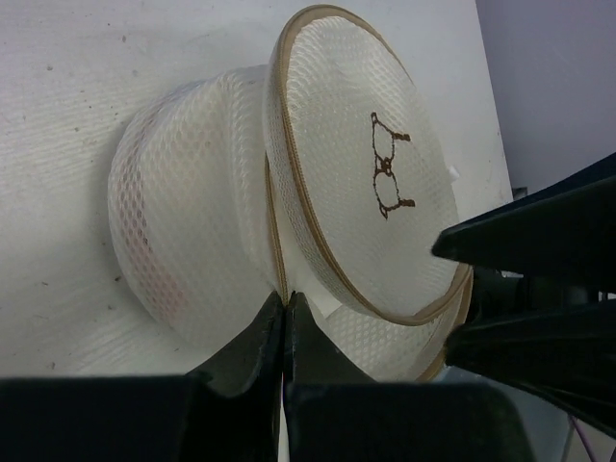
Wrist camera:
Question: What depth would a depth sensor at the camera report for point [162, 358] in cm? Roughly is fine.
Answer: 22 centimetres

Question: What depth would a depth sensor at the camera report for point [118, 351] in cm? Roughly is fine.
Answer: 20 centimetres

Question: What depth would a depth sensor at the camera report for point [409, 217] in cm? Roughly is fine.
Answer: 21 centimetres

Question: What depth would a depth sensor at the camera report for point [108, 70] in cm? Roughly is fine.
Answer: 20 centimetres

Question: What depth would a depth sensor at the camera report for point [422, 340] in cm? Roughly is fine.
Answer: 20 centimetres

